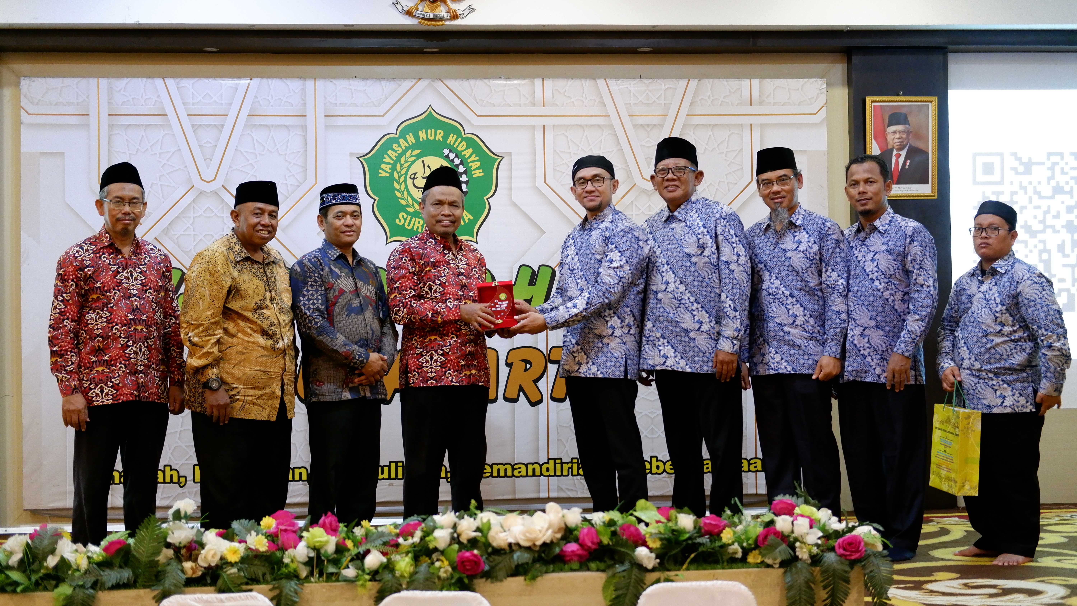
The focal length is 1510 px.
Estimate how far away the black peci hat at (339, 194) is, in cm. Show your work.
Endpoints: (319, 200), (359, 196)
Actual span ≈ 17.0 cm
Span in pixels = sqrt((359 - 319)^2 + (200 - 196)^2) = 40 px
Distance = focal length * actual span / span in pixels = 1510 * 17.0 / 40 = 641.8 cm
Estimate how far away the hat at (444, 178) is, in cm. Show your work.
Endpoints: (423, 185), (462, 182)
Actual span ≈ 15.9 cm
Span in pixels = sqrt((462 - 423)^2 + (185 - 182)^2) = 39 px
Distance = focal length * actual span / span in pixels = 1510 * 15.9 / 39 = 615.6 cm
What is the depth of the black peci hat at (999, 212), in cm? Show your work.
Endpoints: (979, 205), (1016, 220)
Actual span ≈ 16.9 cm
Span in pixels = sqrt((1016 - 979)^2 + (220 - 205)^2) = 40 px
Distance = focal length * actual span / span in pixels = 1510 * 16.9 / 40 = 638.0 cm
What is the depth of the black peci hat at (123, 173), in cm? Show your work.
Endpoints: (99, 182), (141, 181)
Actual span ≈ 17.1 cm
Span in pixels = sqrt((141 - 99)^2 + (182 - 181)^2) = 42 px
Distance = focal length * actual span / span in pixels = 1510 * 17.1 / 42 = 614.8 cm
